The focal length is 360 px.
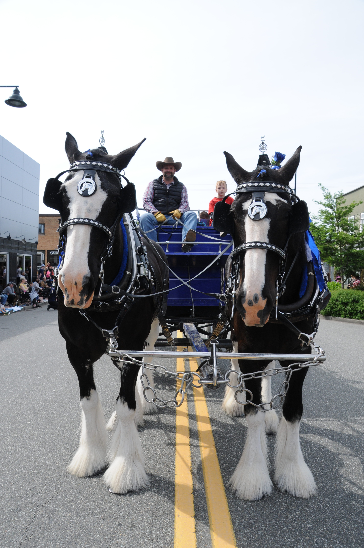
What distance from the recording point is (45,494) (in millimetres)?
2688

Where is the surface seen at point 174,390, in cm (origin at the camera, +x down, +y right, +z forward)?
(166, -11, 517)

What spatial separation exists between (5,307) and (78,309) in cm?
1449

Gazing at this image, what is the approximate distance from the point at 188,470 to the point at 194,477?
12cm

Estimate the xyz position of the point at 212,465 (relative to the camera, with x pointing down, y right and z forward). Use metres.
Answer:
(1.65, 0.27, 3.12)

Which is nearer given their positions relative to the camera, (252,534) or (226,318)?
(252,534)

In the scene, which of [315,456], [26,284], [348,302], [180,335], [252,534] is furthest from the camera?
[26,284]

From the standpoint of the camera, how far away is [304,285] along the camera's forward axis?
2770mm

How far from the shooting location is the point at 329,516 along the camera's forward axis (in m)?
2.45

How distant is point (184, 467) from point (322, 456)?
4.16 ft

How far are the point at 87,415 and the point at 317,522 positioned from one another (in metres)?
1.92

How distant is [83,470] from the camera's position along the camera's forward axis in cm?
298

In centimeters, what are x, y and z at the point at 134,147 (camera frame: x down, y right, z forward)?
(-100, -38, 286)

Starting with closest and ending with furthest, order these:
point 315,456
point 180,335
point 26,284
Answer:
point 315,456 → point 180,335 → point 26,284

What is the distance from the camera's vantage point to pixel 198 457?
3248 mm

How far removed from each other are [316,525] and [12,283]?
1741 cm

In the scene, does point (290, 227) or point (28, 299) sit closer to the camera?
point (290, 227)

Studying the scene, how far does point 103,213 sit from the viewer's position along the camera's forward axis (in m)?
2.48

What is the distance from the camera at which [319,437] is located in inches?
144

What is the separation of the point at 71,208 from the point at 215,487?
234 cm

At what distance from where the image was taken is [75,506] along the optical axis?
254 centimetres

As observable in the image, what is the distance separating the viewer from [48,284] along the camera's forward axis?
914 inches
